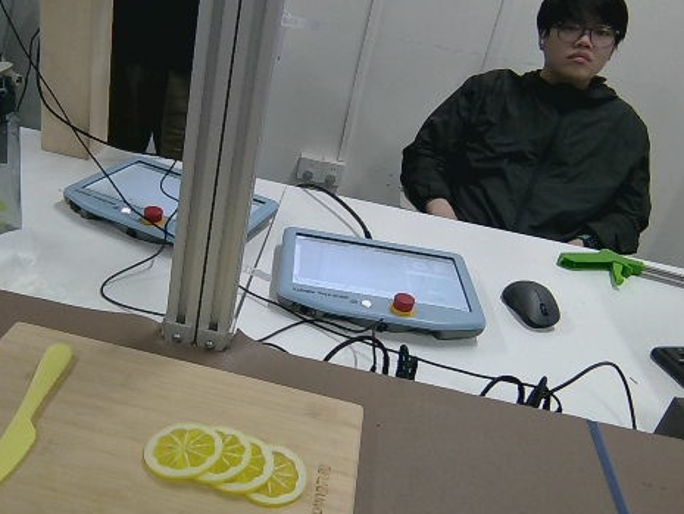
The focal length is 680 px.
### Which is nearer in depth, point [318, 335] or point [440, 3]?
point [318, 335]

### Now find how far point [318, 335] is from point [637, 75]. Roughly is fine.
2.0 m

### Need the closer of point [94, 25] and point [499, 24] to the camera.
point [94, 25]

